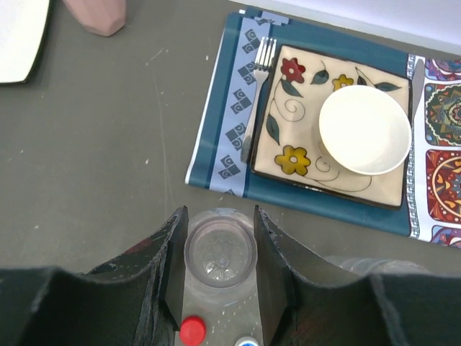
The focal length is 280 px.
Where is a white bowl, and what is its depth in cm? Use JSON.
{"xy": [365, 129], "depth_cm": 36.1}
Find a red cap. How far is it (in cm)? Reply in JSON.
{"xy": [192, 333], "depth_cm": 32.8}
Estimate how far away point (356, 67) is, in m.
0.428
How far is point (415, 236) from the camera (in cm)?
37.6
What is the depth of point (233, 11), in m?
0.457
